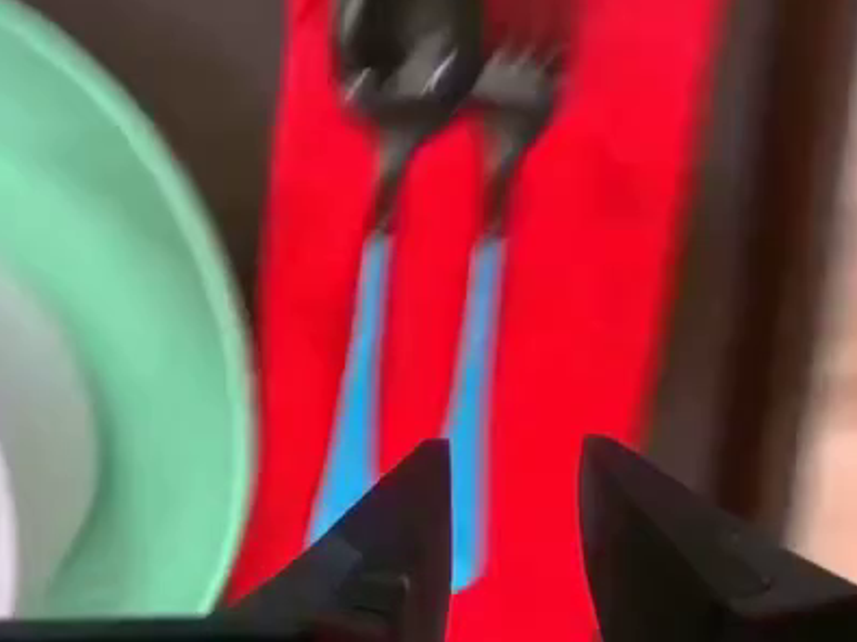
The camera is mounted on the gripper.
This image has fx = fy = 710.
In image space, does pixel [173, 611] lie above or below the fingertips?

Below.

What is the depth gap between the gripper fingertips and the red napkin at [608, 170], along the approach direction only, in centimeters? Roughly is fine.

10 centimeters.

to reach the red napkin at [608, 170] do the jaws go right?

Yes.

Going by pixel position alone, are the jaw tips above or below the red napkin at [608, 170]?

Below.

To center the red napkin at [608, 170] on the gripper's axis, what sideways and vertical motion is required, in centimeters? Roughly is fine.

Right by 4 centimeters; up by 3 centimeters.

